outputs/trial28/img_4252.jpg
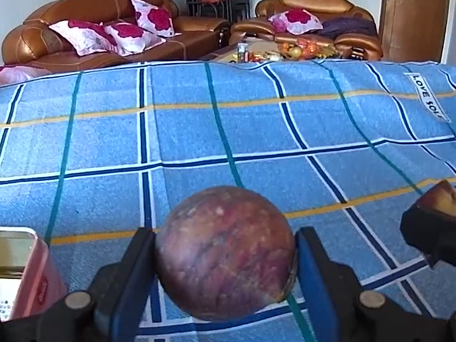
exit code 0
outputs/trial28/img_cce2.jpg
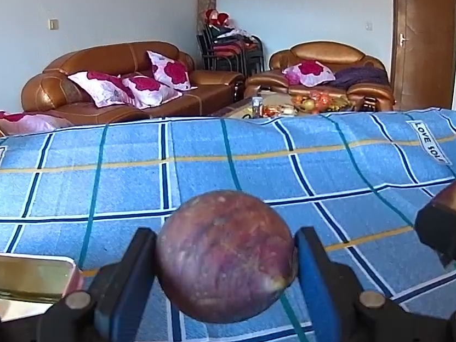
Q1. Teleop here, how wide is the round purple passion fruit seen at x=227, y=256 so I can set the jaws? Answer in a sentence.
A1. It's about 4.5 centimetres across.

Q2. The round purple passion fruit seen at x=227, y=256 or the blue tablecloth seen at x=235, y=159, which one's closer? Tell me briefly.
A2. Should be the round purple passion fruit.

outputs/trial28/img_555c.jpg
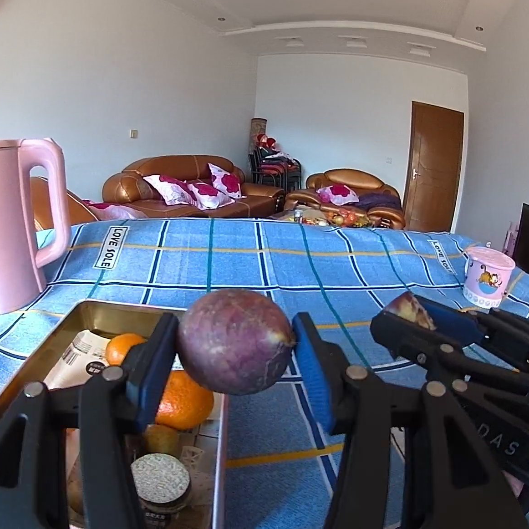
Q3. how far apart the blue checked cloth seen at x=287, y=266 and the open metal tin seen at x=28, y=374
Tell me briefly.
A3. Around 35.1 centimetres.

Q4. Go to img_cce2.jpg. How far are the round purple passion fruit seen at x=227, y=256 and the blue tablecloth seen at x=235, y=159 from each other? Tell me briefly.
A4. Estimated: 30.0 centimetres.

